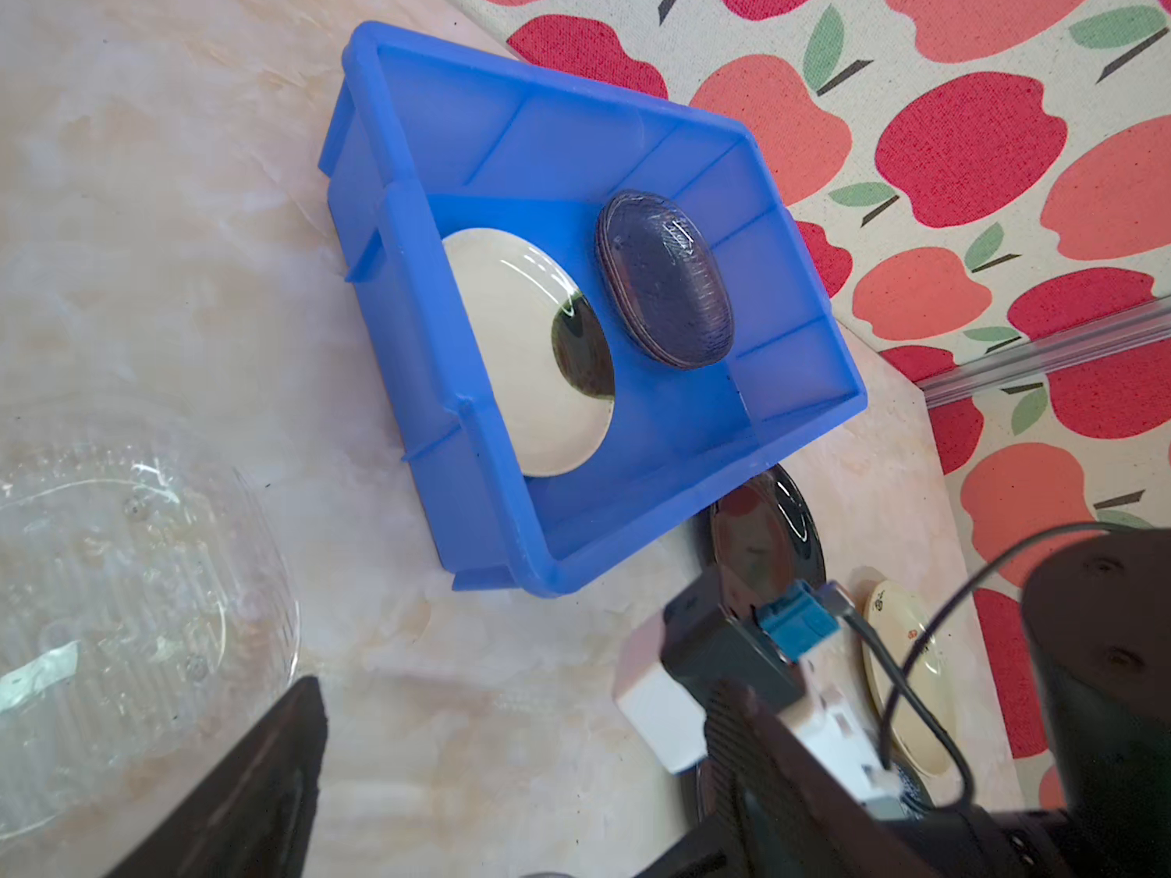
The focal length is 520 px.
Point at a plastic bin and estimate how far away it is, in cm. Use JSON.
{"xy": [470, 138], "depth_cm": 30.9}
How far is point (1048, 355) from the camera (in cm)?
71.8
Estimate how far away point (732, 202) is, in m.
0.456
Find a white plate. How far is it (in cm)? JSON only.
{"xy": [517, 287], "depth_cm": 35.1}
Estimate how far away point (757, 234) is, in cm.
44.5
